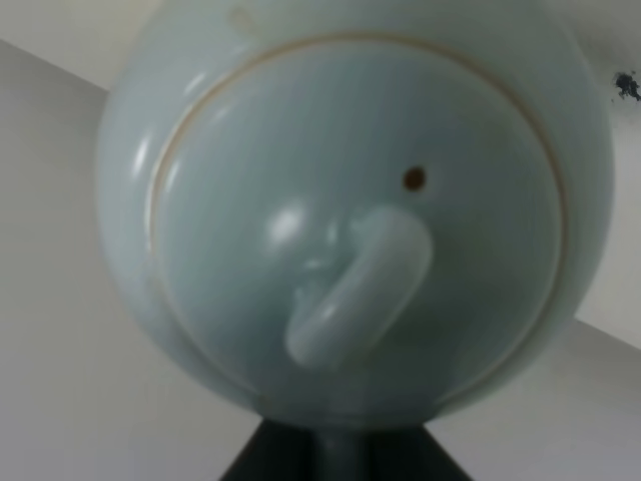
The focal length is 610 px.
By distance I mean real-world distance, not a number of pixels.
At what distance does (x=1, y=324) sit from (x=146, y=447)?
0.407ft

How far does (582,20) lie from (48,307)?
1.177 feet

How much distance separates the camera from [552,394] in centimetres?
38.4

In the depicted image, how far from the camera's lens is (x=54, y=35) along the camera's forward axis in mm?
361

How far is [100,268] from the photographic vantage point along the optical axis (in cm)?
41.6

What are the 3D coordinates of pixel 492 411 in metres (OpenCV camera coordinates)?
(0.103, 0.103, 0.378)

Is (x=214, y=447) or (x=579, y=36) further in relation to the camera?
(x=214, y=447)

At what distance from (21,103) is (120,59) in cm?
13.3

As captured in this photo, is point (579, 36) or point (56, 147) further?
point (56, 147)

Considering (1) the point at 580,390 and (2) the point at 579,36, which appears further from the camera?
(1) the point at 580,390

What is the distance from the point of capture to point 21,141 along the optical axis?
1.414 ft

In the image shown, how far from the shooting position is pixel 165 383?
404mm

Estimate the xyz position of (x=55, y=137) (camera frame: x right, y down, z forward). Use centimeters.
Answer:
(-19.1, -7.5, 43.3)

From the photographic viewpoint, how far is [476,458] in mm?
371

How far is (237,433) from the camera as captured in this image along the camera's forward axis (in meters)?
0.403

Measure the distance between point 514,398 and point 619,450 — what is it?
72mm

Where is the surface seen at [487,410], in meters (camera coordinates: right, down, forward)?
(0.100, 0.102, 0.378)

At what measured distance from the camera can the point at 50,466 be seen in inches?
15.05

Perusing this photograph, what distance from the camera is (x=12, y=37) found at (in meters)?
0.390

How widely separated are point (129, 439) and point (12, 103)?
24.8cm

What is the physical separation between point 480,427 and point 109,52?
1.019 ft
